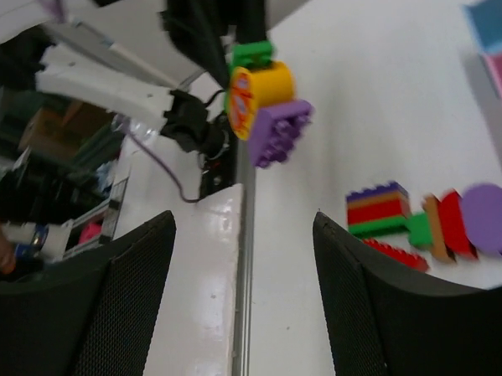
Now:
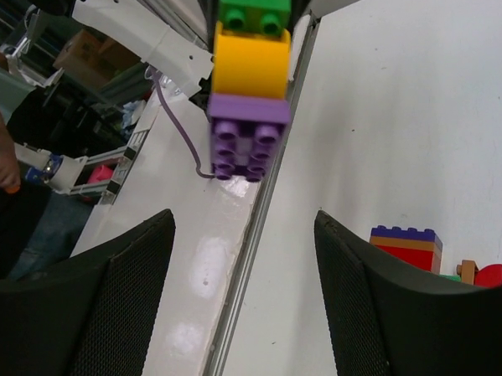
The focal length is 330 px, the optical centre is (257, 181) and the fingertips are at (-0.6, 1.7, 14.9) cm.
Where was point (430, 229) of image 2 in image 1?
[392, 180]
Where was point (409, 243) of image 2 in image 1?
[378, 198]
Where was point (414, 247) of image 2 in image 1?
[383, 200]
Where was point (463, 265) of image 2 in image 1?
[426, 201]
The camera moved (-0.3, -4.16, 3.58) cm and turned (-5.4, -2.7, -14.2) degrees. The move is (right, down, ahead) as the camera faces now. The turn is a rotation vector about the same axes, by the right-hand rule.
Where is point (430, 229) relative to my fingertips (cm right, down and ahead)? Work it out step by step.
Same point in image 1: (392, 180)
Lens distortion: small
Corrected for the turn = (392, 180) rotated by (5.4, 2.7, 14.2) degrees = (410, 185)
Disparity in y = 185 - 229 = -44 px
Pixels from centre = 185 - 181 = 4 px
Depth = (focal length · move down - pixels from centre · move ahead) / disparity = (330 · (-4.16) - 4 · 3.58) / (-44) = (-1372.8 - 14.32) / (-44) = -1387.12 / (-44) = 31.5 cm
Right of the camera = (x - centre x) · depth / focal length = (430 - 257) · 31.5 / 330 = 16.5 cm
Down from the camera = (y - centre y) · depth / focal length = (229 - 181) · 31.5 / 330 = 4.6 cm
From the fingertips = (right, down, depth) - fingertips = (16.5, 4.6, 31.5) - (-0.6, 1.7, 14.9) = (17.1, 2.9, 16.6) cm
If I closed now, would that point be between the fingertips? no
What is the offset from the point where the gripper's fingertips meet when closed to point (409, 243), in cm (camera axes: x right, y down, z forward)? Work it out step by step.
Same point in image 1: (378, 198)
Lens distortion: small
Corrected for the turn = (378, 198) rotated by (5.4, 2.7, 14.2) degrees = (391, 199)
Disparity in y = 199 - 243 = -44 px
Pixels from centre = 199 - 181 = 18 px
Depth = (focal length · move down - pixels from centre · move ahead) / disparity = (330 · (-4.16) - 18 · 3.58) / (-44) = (-1372.8 - 64.44) / (-44) = -1437.24 / (-44) = 32.7 cm
Right of the camera = (x - centre x) · depth / focal length = (409 - 257) · 32.7 / 330 = 15.1 cm
Down from the camera = (y - centre y) · depth / focal length = (243 - 181) · 32.7 / 330 = 6.1 cm
From the fingertips = (right, down, depth) - fingertips = (15.1, 6.1, 32.7) - (-0.6, 1.7, 14.9) = (15.7, 4.4, 17.8) cm
If I closed now, would that point be between the fingertips? no
